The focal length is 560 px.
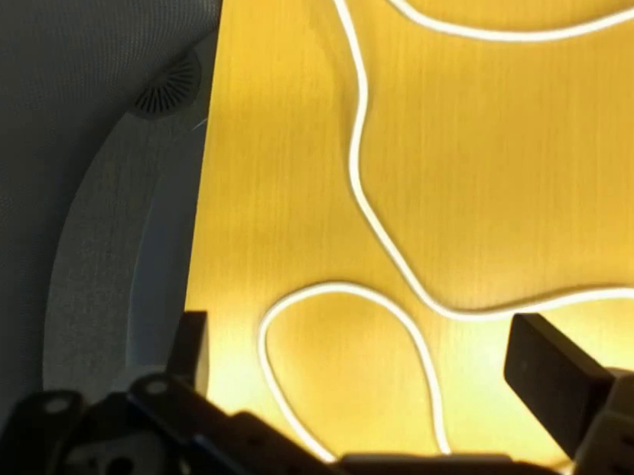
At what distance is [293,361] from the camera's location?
36.3 centimetres

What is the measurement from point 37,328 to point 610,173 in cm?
43.4

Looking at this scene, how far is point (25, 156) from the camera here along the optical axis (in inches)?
13.61

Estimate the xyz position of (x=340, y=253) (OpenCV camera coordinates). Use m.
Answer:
(0.014, 0.010, 0.364)

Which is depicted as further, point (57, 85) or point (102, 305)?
point (102, 305)

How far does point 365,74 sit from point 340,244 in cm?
10.9

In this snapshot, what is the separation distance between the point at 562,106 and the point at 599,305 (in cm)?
12.4

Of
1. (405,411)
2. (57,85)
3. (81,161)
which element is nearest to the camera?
(57,85)

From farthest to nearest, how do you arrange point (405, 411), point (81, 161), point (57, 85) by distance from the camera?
point (81, 161)
point (405, 411)
point (57, 85)

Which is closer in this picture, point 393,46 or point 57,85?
point 57,85

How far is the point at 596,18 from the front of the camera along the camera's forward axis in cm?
36.7

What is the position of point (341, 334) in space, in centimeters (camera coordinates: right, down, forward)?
(1.5, 6.2, 36.3)

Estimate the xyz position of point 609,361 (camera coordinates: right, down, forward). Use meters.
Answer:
(0.176, 0.076, 0.361)

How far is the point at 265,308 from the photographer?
36.3cm

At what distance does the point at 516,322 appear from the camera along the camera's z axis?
16.4 cm

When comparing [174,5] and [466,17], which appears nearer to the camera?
[174,5]

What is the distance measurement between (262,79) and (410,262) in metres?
0.152

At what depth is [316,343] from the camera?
1.192 feet

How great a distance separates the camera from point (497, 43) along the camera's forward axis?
36.7cm

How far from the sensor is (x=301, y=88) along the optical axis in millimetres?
366

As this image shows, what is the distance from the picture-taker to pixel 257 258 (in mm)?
364

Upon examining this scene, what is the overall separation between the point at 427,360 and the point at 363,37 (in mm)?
209

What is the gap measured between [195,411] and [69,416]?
0.023 metres
